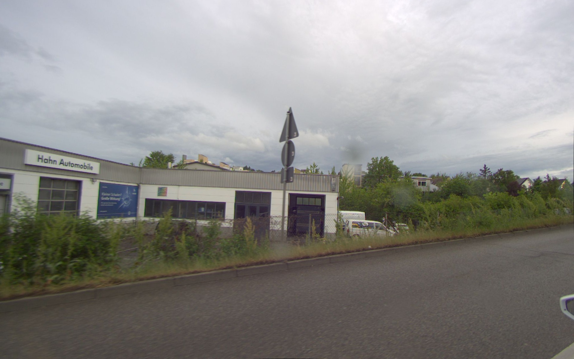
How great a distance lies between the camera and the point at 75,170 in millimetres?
18989

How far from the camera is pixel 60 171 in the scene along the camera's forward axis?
17.9 meters

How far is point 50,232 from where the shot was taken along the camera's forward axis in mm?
4685

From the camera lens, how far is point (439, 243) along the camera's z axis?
789cm

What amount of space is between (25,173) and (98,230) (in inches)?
572

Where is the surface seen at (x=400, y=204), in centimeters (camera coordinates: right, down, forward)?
(1499, 289, 3963)

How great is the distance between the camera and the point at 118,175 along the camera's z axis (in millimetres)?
23228

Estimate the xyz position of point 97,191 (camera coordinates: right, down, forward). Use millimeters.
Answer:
(-13717, 652, 21035)

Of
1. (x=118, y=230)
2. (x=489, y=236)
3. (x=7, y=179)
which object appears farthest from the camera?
(x=7, y=179)

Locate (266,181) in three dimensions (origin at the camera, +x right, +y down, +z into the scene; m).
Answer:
(-1.94, -0.01, 24.82)

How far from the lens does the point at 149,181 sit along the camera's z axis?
84.3 feet

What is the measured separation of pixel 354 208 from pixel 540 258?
34339 millimetres

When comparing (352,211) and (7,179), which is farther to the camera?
(352,211)

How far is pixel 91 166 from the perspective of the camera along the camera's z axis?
20.2 meters

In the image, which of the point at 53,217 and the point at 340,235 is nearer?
the point at 53,217

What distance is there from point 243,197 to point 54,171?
41.7 ft

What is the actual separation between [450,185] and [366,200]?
4488 cm

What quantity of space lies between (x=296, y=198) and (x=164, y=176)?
15.2m

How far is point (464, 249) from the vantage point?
7.22m

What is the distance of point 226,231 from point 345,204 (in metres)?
37.4

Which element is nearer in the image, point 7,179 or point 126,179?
point 7,179

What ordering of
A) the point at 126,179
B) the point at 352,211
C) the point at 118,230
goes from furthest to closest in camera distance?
the point at 352,211
the point at 126,179
the point at 118,230

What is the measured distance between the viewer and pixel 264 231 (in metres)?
7.14
